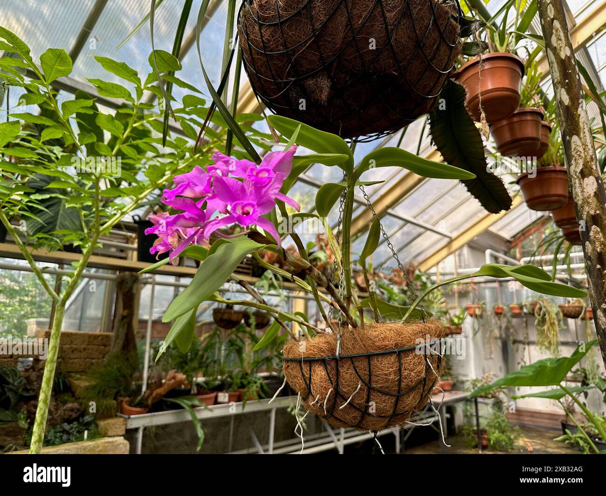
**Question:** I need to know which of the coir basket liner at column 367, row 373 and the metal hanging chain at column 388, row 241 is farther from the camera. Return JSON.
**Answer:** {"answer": "metal hanging chain"}

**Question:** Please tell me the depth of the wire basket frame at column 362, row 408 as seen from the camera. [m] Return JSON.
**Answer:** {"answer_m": 0.746}

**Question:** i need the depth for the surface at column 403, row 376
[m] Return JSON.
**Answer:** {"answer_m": 0.727}

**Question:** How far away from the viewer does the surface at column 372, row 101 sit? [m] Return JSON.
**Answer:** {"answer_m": 0.773}

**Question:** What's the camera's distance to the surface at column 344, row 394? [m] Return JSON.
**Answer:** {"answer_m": 0.735}

